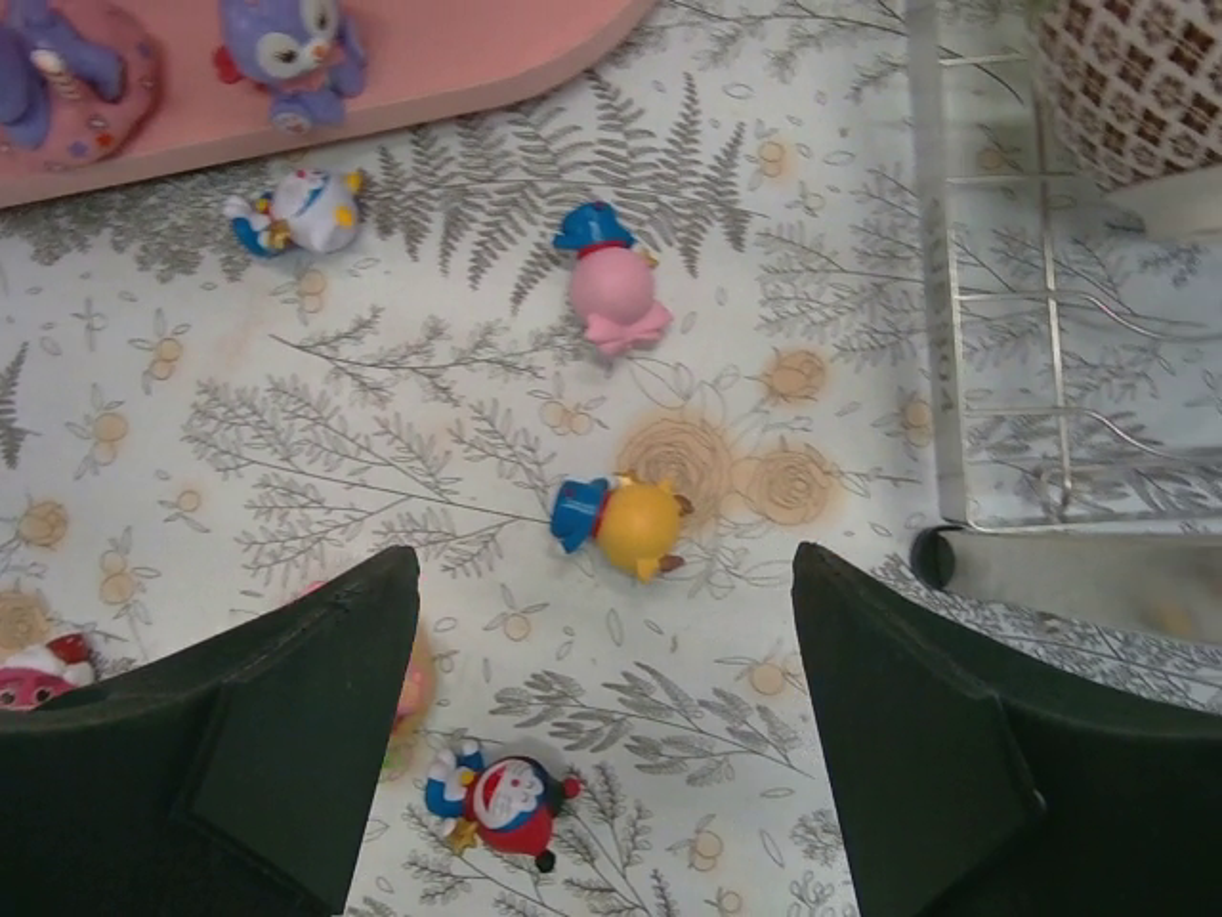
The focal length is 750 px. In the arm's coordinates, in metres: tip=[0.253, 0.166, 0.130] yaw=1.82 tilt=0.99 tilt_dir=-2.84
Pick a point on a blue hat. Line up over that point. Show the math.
Blue hat: at (579, 501)
Spot straight below the gripper: (630, 559)
Gap right in the picture ≈ -0.017 m
Gap up in the picture ≈ 0.019 m
Picture right, in the arm's axes = (cos(yaw), sin(yaw)) = (cos(1.82), sin(1.82)) = (-0.247, 0.969)
Picture up, in the arm's axes = (-sin(yaw), cos(yaw)) = (-0.969, -0.247)
Move = gap right × picture right + gap up × picture up = -0.017 × (-0.247, 0.969) + 0.019 × (-0.969, -0.247) = (-0.014, -0.021) m
New position = tip + move = (0.253, 0.166) + (-0.014, -0.021) = (0.239, 0.145) m
Length of the move = √((-0.014)² + (-0.021)²) = 0.025 m
Lined up already (within 0.02 m)? 0.025 ≥ 0.02, so no
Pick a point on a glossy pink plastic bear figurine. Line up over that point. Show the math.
Glossy pink plastic bear figurine: at (613, 276)
Spot straight below the gripper: (630, 559)
Gap right in the picture ≈ -0.005 m
Gap up in the picture ≈ 0.092 m
Picture right, in the arm's axes = (cos(yaw), sin(yaw)) = (cos(1.82), sin(1.82)) = (-0.247, 0.969)
Picture up, in the arm's axes = (-sin(yaw), cos(yaw)) = (-0.969, -0.247)
Move = gap right × picture right + gap up × picture up = -0.005 × (-0.247, 0.969) + 0.092 × (-0.969, -0.247) = (-0.088, -0.028) m
New position = tip + move = (0.253, 0.166) + (-0.088, -0.028) = (0.165, 0.138) m
Length of the move = √((-0.088)² + (-0.028)²) = 0.092 m
Lined up already (within 0.02 m)? 0.092 ≥ 0.02, so no
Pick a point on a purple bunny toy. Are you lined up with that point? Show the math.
Purple bunny toy: at (298, 48)
Spot straight below the gripper: (630, 559)
Gap right in the picture ≈ -0.096 m
Gap up in the picture ≈ 0.147 m
Picture right, in the arm's axes = (cos(yaw), sin(yaw)) = (cos(1.82), sin(1.82)) = (-0.247, 0.969)
Picture up, in the arm's axes = (-sin(yaw), cos(yaw)) = (-0.969, -0.247)
Move = gap right × picture right + gap up × picture up = -0.096 × (-0.247, 0.969) + 0.147 × (-0.969, -0.247) = (-0.119, -0.129) m
New position = tip + move = (0.253, 0.166) + (-0.119, -0.129) = (0.134, 0.037) m
Length of the move = √((-0.119)² + (-0.129)²) = 0.176 m
Lined up (within 0.02 m)? 0.176 ≥ 0.02, so no
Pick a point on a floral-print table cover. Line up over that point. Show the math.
Floral-print table cover: at (226, 425)
Spot straight below the gripper: (630, 559)
Gap right in the picture ≈ -0.153 m
Gap up in the picture ≈ 0.048 m
Picture right, in the arm's axes = (cos(yaw), sin(yaw)) = (cos(1.82), sin(1.82)) = (-0.247, 0.969)
Picture up, in the arm's axes = (-sin(yaw), cos(yaw)) = (-0.969, -0.247)
Move = gap right × picture right + gap up × picture up = -0.153 × (-0.247, 0.969) + 0.048 × (-0.969, -0.247) = (-0.009, -0.160) m
New position = tip + move = (0.253, 0.166) + (-0.009, -0.160) = (0.244, 0.006) m
Length of the move = √((-0.009)² + (-0.160)²) = 0.160 m
Lined up already (within 0.02 m)? 0.160 ≥ 0.02, so no
